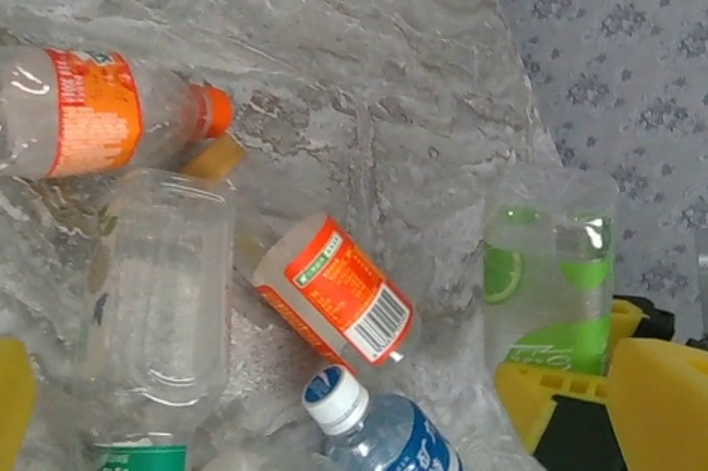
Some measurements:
Question: Of the two upright gridlines in a rule-of-thirds overlay, which one, left or right, is more distant from the orange-labelled bottle at (63, 113)?
Answer: right

Question: After turning the image a quarter turn counterclockwise, would the orange-labelled bottle at (63, 113) sit below or above the blue-labelled bottle at (401, 465)?
Answer: below

